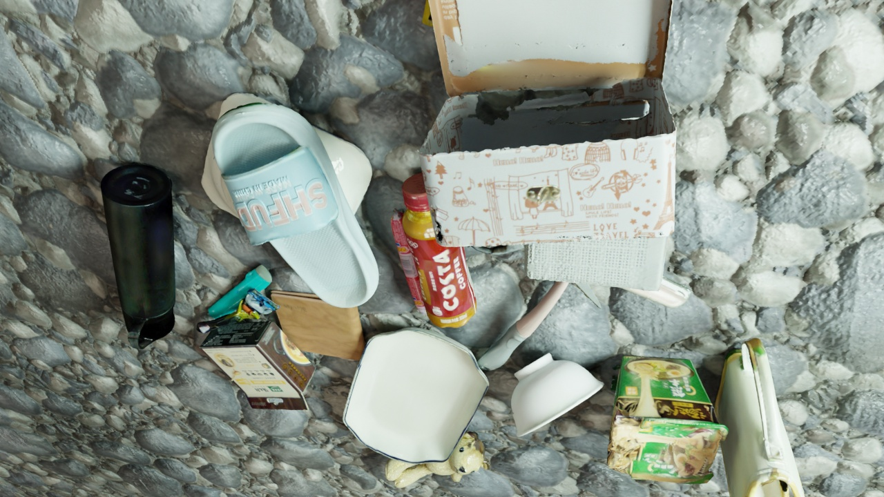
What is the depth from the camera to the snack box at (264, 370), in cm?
84.3
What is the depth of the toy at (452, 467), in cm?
92.1
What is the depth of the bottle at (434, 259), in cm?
65.2
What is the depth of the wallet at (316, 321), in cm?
80.0
